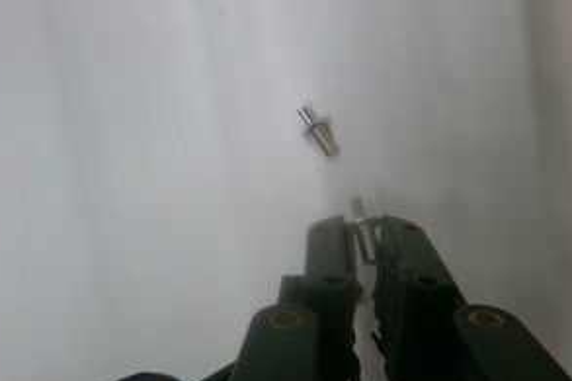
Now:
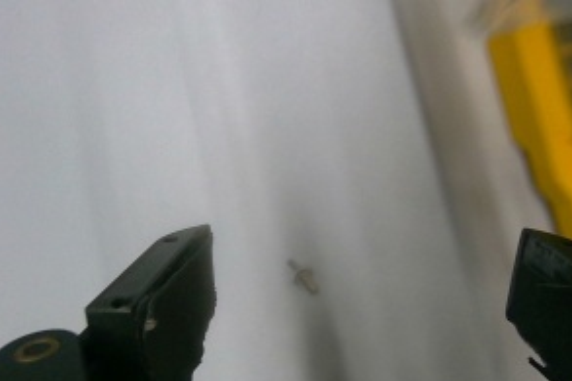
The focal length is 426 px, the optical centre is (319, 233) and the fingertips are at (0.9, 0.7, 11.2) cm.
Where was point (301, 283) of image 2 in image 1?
[317, 139]
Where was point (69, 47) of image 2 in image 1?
out of view
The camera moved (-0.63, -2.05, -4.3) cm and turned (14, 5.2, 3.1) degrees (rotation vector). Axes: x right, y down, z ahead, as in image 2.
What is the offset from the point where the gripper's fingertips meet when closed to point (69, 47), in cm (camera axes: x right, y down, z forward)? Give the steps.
Same point in image 1: out of view, so can't triangulate
Estimated depth ≈ 18.6 cm
Right of the camera = (x - centre x) × depth / focal length = (69 - 319) × 18.6 / 426 = -10.9 cm
Down from the camera = (y - centre y) × depth / focal length = (47 - 233) × 18.6 / 426 = -8.1 cm
Offset = (right, down, depth) - fingertips = (-10.9, -8.1, 18.6) - (0.9, 0.7, 11.2) = (-11.8, -8.8, 7.4) cm
Would the fingertips close on that exact spot? no
